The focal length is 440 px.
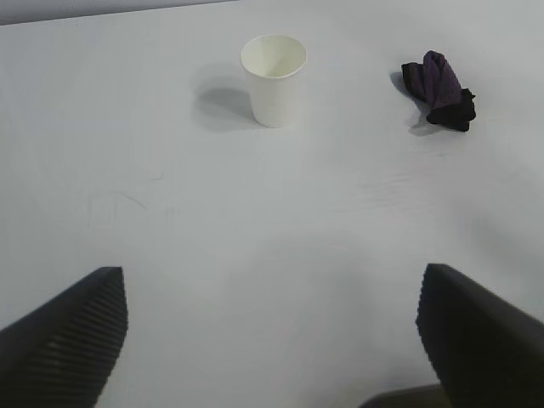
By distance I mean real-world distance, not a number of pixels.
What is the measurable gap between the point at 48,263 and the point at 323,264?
252 millimetres

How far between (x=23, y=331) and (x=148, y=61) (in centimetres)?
55.6

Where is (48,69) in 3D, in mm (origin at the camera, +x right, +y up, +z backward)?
(-300, 163, -580)

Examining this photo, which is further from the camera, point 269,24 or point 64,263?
point 269,24

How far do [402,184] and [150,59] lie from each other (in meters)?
0.371

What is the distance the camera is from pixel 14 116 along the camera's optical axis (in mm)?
527

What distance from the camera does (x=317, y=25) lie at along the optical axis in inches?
24.97

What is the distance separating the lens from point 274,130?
506 millimetres

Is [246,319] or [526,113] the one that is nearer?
[246,319]

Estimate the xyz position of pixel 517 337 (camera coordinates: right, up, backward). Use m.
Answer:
(0.045, -0.027, -0.082)

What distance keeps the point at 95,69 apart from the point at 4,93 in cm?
11.2

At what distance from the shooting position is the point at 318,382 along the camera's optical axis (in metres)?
0.338

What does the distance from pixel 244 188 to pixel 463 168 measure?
233mm

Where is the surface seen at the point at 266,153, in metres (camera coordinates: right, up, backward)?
(-0.012, 0.044, -0.484)

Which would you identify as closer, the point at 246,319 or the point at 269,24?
the point at 246,319

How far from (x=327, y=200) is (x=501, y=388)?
1.178 feet

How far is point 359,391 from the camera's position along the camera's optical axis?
0.334 meters

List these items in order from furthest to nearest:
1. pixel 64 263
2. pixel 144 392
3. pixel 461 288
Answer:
pixel 64 263 → pixel 144 392 → pixel 461 288

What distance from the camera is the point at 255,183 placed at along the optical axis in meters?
0.459

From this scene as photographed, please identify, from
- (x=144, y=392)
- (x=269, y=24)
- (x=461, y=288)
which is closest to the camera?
(x=461, y=288)

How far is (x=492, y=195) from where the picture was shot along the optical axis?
0.445 meters

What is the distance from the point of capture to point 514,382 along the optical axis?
0.266 ft

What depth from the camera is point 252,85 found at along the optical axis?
45.8 centimetres
